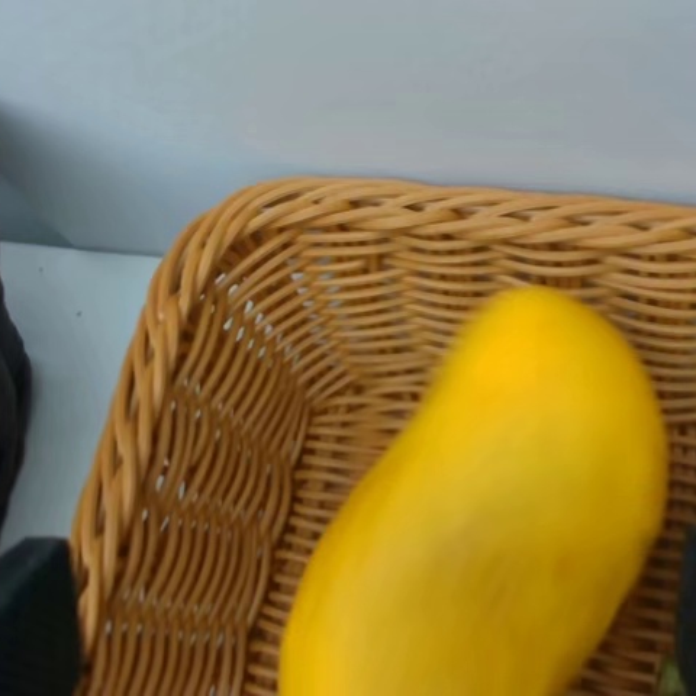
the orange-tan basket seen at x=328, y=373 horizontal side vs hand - left
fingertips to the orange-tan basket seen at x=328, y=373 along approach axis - 0.21 m
